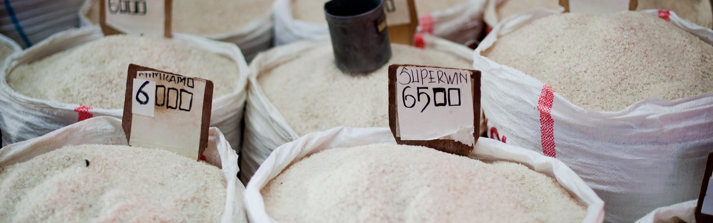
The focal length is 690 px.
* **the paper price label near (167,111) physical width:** 0.4 feet
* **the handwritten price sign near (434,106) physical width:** 0.5 feet
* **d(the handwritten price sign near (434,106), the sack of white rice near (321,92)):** 1.2 feet
